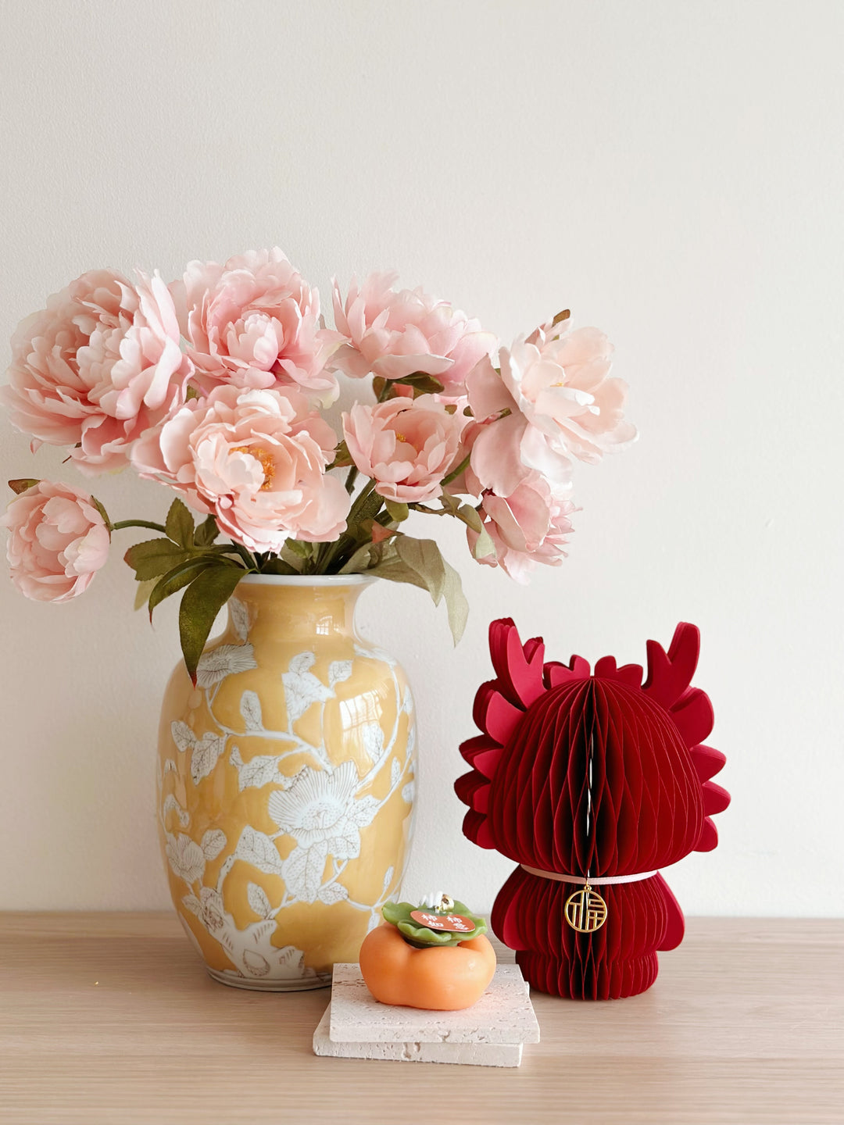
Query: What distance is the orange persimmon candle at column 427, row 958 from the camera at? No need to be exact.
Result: 76 centimetres.
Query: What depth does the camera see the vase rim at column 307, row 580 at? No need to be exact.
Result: 81 centimetres.
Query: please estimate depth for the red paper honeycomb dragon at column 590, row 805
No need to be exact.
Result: 81 centimetres.
